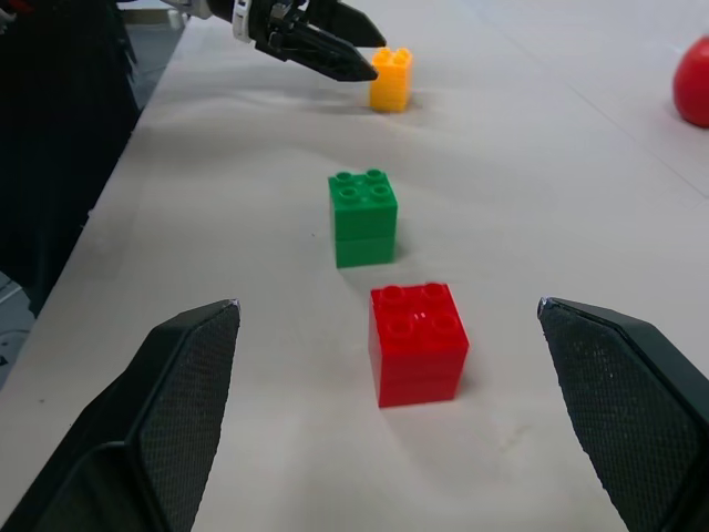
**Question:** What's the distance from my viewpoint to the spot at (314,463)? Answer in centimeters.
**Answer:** 15.7

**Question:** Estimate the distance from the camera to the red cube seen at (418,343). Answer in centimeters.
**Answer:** 14.8

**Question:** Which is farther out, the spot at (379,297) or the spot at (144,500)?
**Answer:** spot at (379,297)

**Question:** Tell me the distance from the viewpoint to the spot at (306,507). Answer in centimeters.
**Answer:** 14.5

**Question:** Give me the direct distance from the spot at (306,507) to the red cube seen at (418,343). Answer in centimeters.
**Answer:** 6.7

